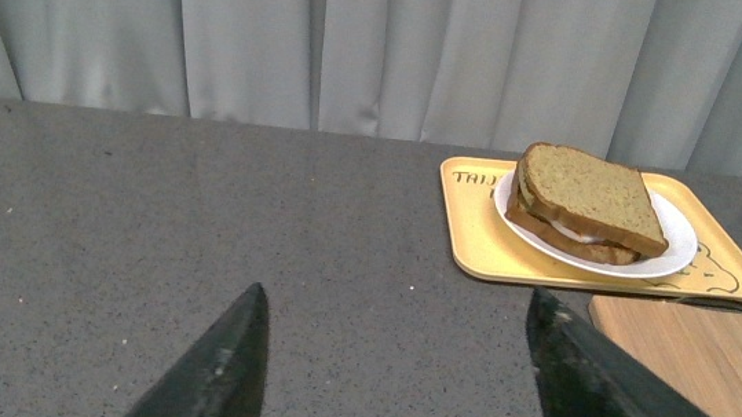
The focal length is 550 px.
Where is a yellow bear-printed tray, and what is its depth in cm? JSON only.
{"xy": [489, 252], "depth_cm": 56.5}
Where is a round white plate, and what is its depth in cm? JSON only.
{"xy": [679, 231], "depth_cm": 57.2}
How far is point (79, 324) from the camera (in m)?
0.449
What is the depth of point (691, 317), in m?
0.485
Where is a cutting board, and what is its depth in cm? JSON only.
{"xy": [719, 358], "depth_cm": 44.7}
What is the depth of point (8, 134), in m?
0.716
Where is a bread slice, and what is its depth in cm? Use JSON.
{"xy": [596, 197], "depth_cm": 54.0}
